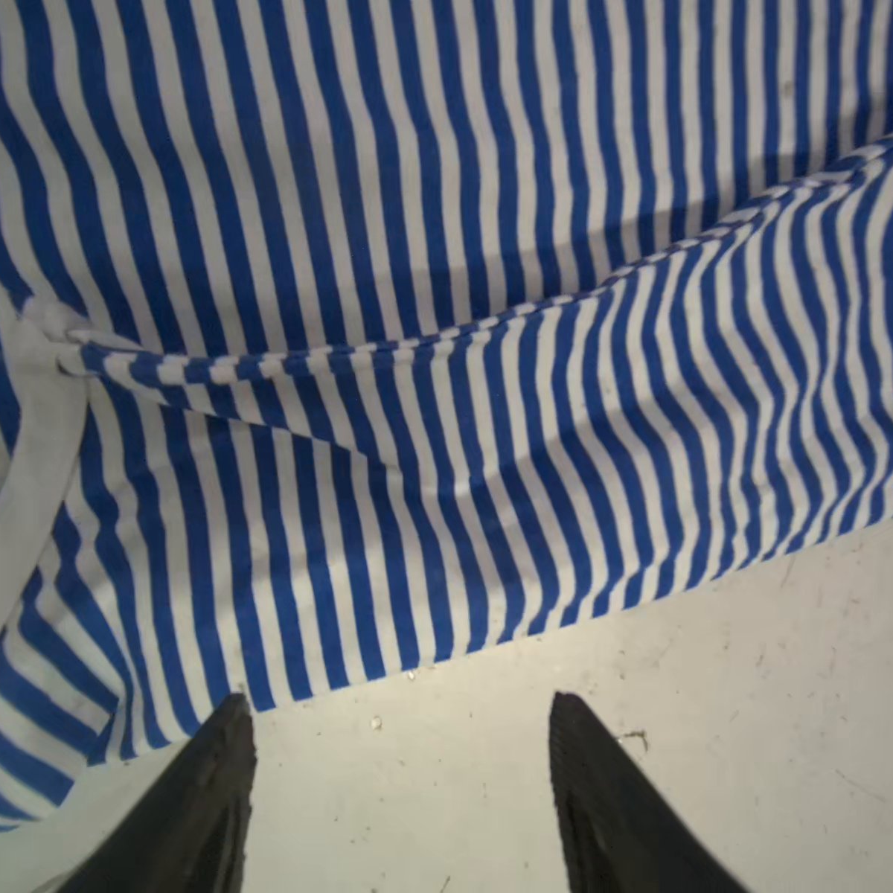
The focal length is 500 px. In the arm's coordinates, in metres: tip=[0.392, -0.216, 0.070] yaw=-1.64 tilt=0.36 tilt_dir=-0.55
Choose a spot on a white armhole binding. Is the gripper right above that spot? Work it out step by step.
White armhole binding: at (16, 541)
Where the gripper would land: (385, 611)
Offset right in the picture ≈ -0.091 m
Offset up in the picture ≈ 0.023 m
Picture right, in the arm's axes = (cos(yaw), sin(yaw)) = (cos(-1.64), sin(-1.64)) = (-0.069, -0.998)
Picture up, in the arm's axes = (-sin(yaw), cos(yaw)) = (0.998, -0.069)
Move = offset right × picture right + offset up × picture up = -0.091 × (-0.069, -0.998) + 0.023 × (0.998, -0.069) = (0.029, 0.089) m
Goal = tip + move = (0.392, -0.216) + (0.029, 0.089) = (0.421, -0.127) m
Length of the move = √(0.029² + 0.089²) = 0.094 m
Lined up (within 0.02 m)? 0.094 ≥ 0.02, so no
